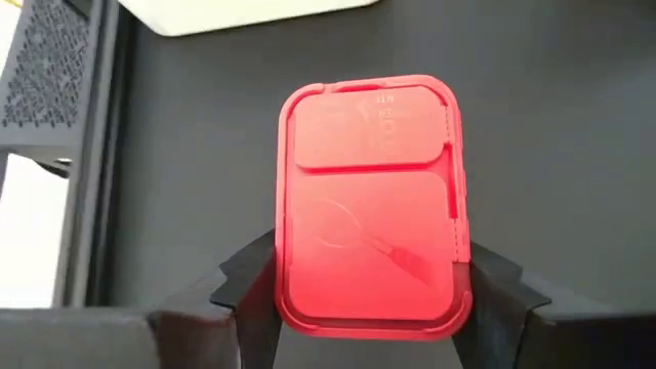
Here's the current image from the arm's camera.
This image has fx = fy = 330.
- is the spot at pixel (390, 55) behind the bright pink-lidded spice box at pixel (371, 205) depth-wise
Return a boolean.
- True
- Determine whether the spot at pixel (358, 78) is located at a distance greater than 39 cm from the camera. Return a boolean.
- False
- Does the spot at pixel (17, 167) appear deeper in the image than the spot at pixel (449, 278)? Return a boolean.
- True
- distance from the spot at pixel (390, 55) to the spot at pixel (126, 174), in cm?
- 18.8 cm
- Please compute the straight-line distance between the spot at pixel (358, 78) and the bright pink-lidded spice box at pixel (371, 205). (in cm)
- 15.3 cm
- how far apart the spot at pixel (17, 167) and the spot at pixel (449, 278)
(in cm)
- 157.7 cm
- the spot at pixel (317, 119) or the spot at pixel (126, 174) nearer to camera
- The spot at pixel (317, 119)
